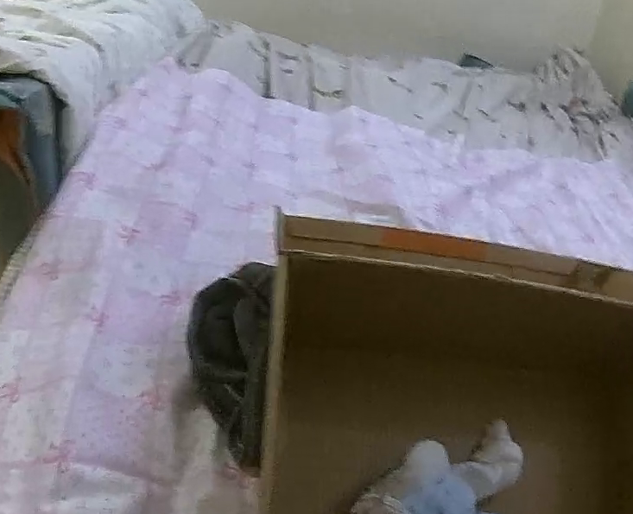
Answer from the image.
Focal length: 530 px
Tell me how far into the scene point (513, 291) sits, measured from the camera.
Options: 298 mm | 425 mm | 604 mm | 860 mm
298 mm

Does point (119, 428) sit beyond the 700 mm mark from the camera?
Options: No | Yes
No

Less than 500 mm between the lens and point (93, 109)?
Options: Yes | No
No

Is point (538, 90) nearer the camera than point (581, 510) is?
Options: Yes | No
No

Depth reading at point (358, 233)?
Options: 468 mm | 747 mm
468 mm

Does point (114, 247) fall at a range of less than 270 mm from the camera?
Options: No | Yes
No

